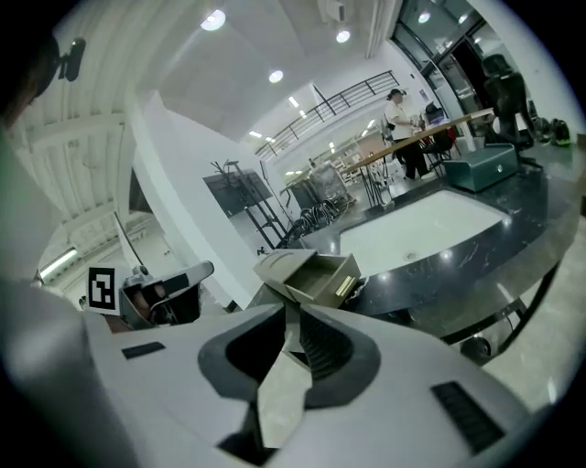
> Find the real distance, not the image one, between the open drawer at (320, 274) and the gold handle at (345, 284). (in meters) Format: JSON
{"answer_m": 0.115}
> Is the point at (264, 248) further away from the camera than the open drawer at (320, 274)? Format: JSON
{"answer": true}
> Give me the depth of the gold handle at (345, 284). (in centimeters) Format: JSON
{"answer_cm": 22.5}
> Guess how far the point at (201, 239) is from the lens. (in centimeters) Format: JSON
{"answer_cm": 71.5}
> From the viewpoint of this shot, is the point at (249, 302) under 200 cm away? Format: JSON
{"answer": true}
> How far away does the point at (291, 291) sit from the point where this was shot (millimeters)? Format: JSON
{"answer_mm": 271}
